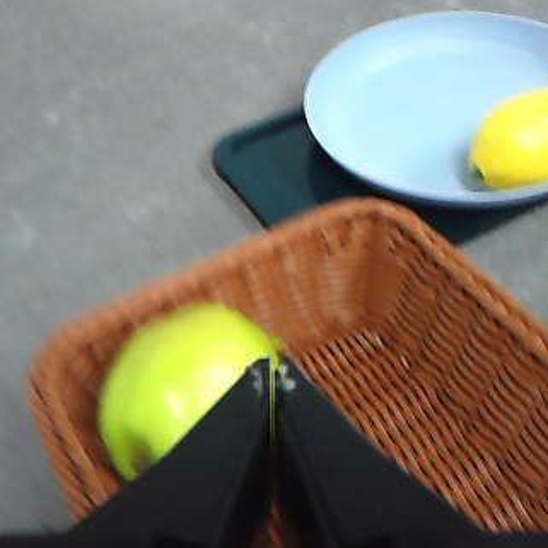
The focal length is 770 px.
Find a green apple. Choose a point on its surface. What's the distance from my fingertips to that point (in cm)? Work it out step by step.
Where the fingertips would meet: pixel (271, 384), depth ≈ 13.3 cm
Green apple: pixel (176, 378), depth ≈ 29.7 cm
Ahead = object depth − fingertip depth = 29.7 − 13.3 = 16.4 cm
Right of the fingertips ≈ -3.7 cm
Down from the fingertips ≈ 3.1 cm
Straight-line distance = √(ahead² + right² + down²) = √(16.4² + (-3.7)² + 3.1²) = 17.1 cm
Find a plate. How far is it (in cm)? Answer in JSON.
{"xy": [413, 99], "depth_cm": 54.3}
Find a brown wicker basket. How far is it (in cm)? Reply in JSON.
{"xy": [482, 400], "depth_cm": 34.3}
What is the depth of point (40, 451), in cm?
37.4
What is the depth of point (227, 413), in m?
0.108
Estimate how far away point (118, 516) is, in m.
0.082
